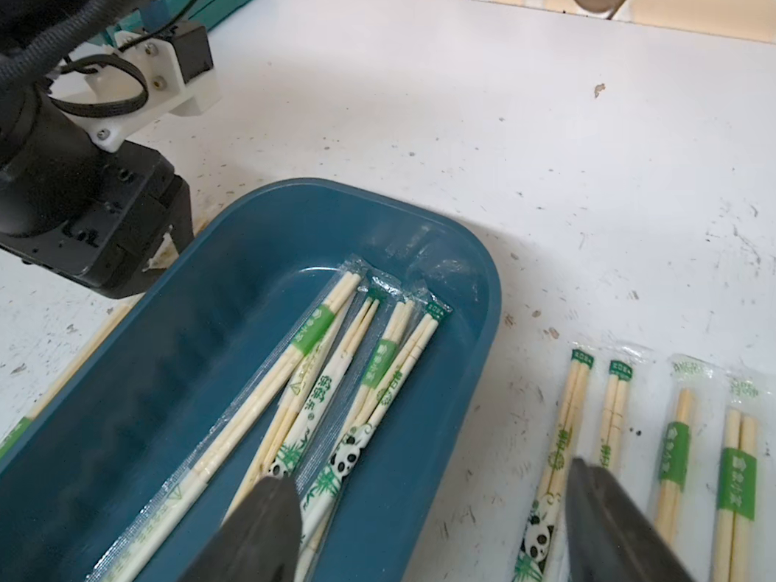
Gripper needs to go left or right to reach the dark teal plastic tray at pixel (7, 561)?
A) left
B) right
A)
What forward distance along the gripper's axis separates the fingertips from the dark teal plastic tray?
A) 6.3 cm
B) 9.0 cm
A)
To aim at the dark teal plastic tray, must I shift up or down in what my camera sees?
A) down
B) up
A)
